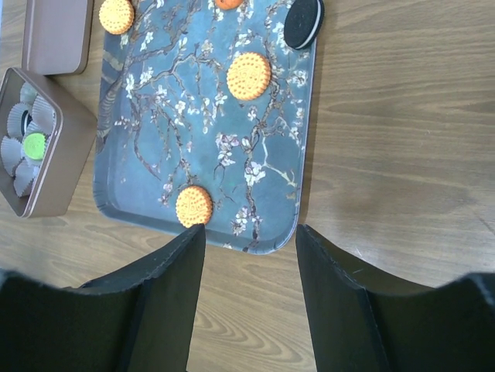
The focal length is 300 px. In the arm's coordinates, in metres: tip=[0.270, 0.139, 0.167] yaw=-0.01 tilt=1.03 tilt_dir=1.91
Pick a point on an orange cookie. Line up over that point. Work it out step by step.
Orange cookie: at (250, 73)
Going straight down, the gripper lands at: (331, 212)
Offset right in the picture ~ -0.073 m
Offset up in the picture ~ 0.139 m
Picture right, in the arm's axes = (cos(yaw), sin(yaw)) = (cos(-0.01), sin(-0.01)) = (1.000, -0.010)
Picture up, in the arm's axes = (-sin(yaw), cos(yaw)) = (0.010, 1.000)
Move = offset right * picture right + offset up * picture up = -0.073 * (1.000, -0.010) + 0.139 * (0.010, 1.000) = (-0.072, 0.140) m
Target = tip + move = (0.270, 0.139) + (-0.072, 0.140) = (0.198, 0.279) m
Distance to move = sqrt((-0.072)**2 + 0.140**2) = 0.157 m
Lined up before the move (within 0.02 m)? 0.157 >= 0.02, so no
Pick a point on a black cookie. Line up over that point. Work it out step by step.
Black cookie: at (305, 15)
Going straight down, the gripper lands at: (331, 212)
Offset right in the picture ~ -0.012 m
Offset up in the picture ~ 0.175 m
Picture right, in the arm's axes = (cos(yaw), sin(yaw)) = (cos(-0.01), sin(-0.01)) = (1.000, -0.010)
Picture up, in the arm's axes = (-sin(yaw), cos(yaw)) = (0.010, 1.000)
Move = offset right * picture right + offset up * picture up = -0.012 * (1.000, -0.010) + 0.175 * (0.010, 1.000) = (-0.010, 0.175) m
Target = tip + move = (0.270, 0.139) + (-0.010, 0.175) = (0.260, 0.314) m
Distance to move = sqrt((-0.010)**2 + 0.175**2) = 0.175 m
Lined up before the move (within 0.02 m)? 0.175 >= 0.02, so no
